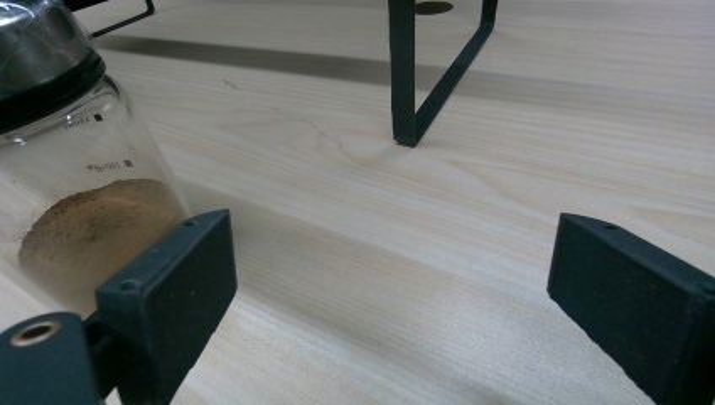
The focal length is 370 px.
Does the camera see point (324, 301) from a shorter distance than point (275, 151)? Yes.
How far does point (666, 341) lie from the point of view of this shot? Roughly 6.2 centimetres.
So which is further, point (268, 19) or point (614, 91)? Point (268, 19).
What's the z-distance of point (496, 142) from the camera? Roughly 19.2 centimetres.
